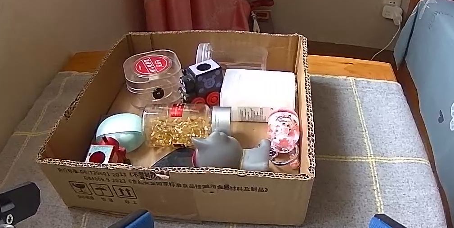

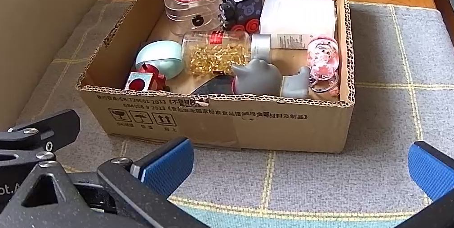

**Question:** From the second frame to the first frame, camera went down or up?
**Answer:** up

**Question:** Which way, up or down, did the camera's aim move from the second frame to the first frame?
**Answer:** up

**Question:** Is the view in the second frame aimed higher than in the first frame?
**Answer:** no

